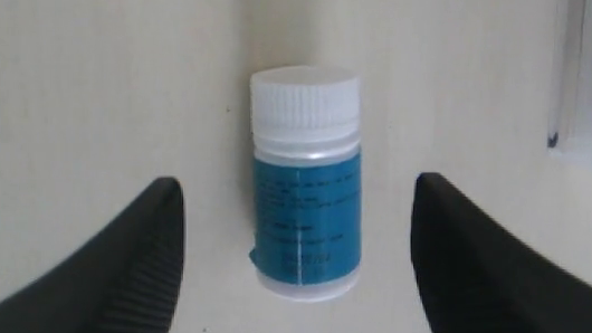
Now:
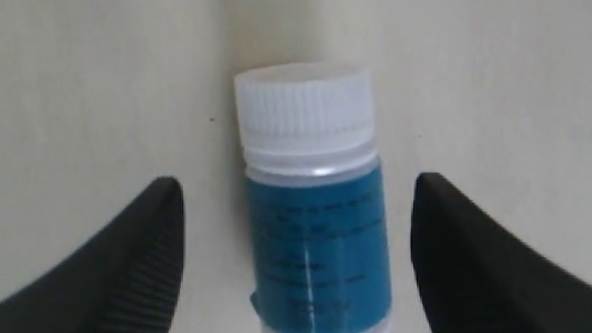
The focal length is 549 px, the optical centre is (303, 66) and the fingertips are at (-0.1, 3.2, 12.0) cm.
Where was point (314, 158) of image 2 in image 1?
[312, 145]
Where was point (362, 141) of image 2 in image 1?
[350, 132]
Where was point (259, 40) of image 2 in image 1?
[269, 44]
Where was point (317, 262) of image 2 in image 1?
[308, 224]
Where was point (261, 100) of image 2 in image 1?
[273, 97]
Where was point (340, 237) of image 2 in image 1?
[326, 206]
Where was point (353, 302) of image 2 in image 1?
[332, 255]
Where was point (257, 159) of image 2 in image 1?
[265, 144]
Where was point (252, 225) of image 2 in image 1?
[257, 195]
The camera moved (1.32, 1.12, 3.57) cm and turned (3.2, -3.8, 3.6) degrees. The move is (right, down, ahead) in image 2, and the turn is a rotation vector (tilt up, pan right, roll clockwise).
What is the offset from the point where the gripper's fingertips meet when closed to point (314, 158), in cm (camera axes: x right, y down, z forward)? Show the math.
In image 1: (312, 145)
Lens distortion: small
Without the rotation = (312, 145) rotated by (-3.2, 3.8, -3.6) degrees = (355, 175)
Shift in x = 355 - 314 = 41 px
Pixels from centre = 355 - 303 = 52 px
Depth = (focal length * move right - pixels from centre * move ahead) / shift = (549 * 1.32 - 52 * 3.57) / 41 = (724.68 - 185.64) / 41 = 539.04 / 41 = 13.1 cm
Right of the camera = (x - centre x) * depth / focal length = (314 - 303) * 13.1 / 549 = 0.3 cm
Down from the camera = (y - centre y) * depth / focal length = (158 - 66) * 13.1 / 549 = 2.2 cm
From the fingertips = (right, down, depth) - fingertips = (0.3, 2.2, 13.1) - (-0.1, 3.2, 12.0) = (0.4, -1.0, 1.1) cm
Between the fingers? maybe
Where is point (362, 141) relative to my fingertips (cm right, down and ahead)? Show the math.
In image 1: (350, 132)
Lens distortion: small
Without the rotation = (350, 132) rotated by (-3.2, 3.8, -3.6) degrees = (393, 160)
Shift in x = 393 - 362 = 31 px
Pixels from centre = 393 - 303 = 90 px
Depth = (focal length * move right - pixels from centre * move ahead) / shift = (549 * 1.32 - 90 * 3.57) / 31 = (724.68 - 321.3) / 31 = 403.38 / 31 = 13.0 cm
Right of the camera = (x - centre x) * depth / focal length = (362 - 303) * 13.0 / 549 = 1.4 cm
Down from the camera = (y - centre y) * depth / focal length = (141 - 66) * 13.0 / 549 = 1.8 cm
From the fingertips = (right, down, depth) - fingertips = (1.4, 1.8, 13.0) - (-0.1, 3.2, 12.0) = (1.5, -1.4, 1.0) cm
Between the fingers? maybe
